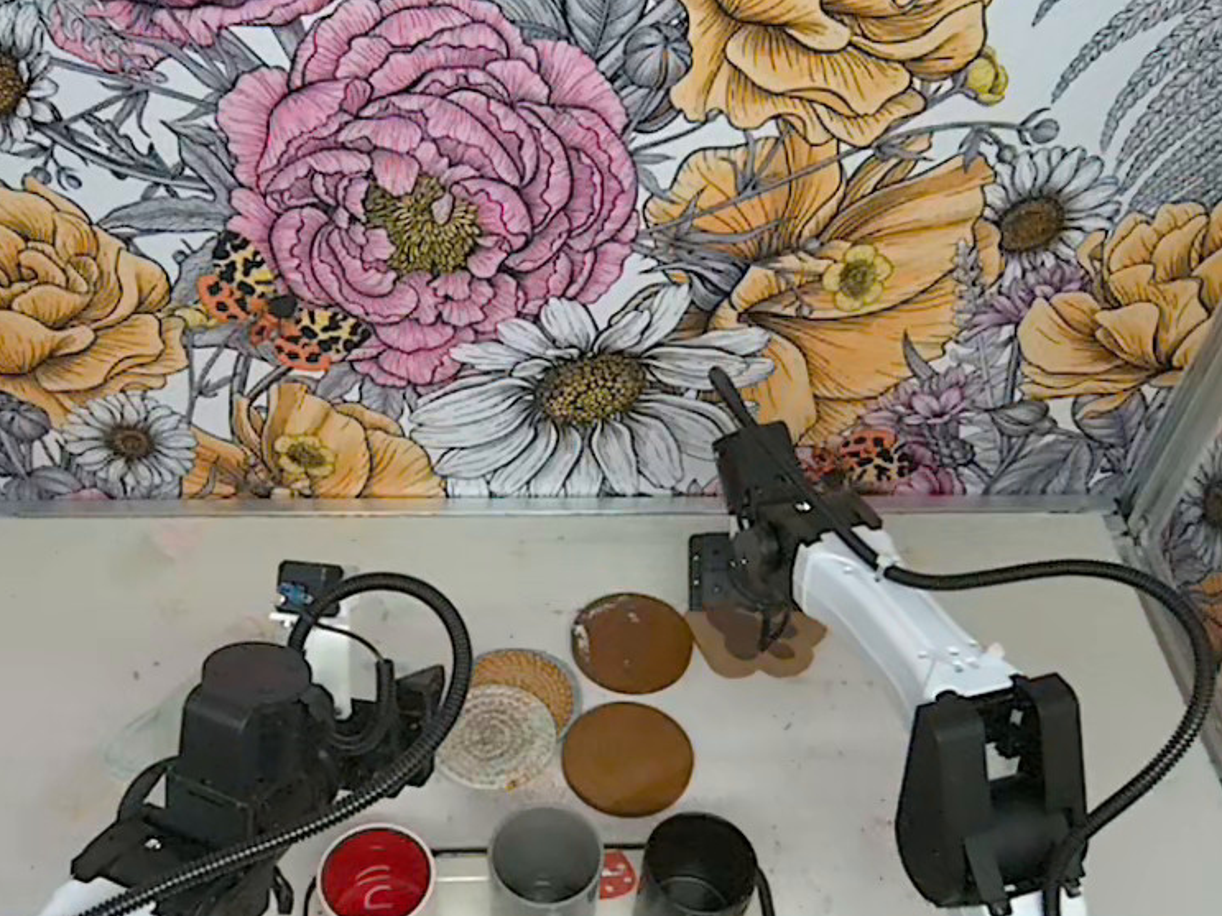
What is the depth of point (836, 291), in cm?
110.5
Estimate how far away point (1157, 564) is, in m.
1.273
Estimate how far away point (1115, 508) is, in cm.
128.8
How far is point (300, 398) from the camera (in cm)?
119.0
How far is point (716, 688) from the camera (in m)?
1.114
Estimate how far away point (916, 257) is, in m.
1.080
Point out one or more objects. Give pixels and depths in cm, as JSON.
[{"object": "grey mug", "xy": [543, 882], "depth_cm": 93.6}, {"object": "red interior mug", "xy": [374, 878], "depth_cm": 94.9}, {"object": "black mug", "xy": [696, 883], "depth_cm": 94.8}]
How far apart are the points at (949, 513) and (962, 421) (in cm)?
10.6
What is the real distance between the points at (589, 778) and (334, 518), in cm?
40.8
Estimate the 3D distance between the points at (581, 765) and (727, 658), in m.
0.181
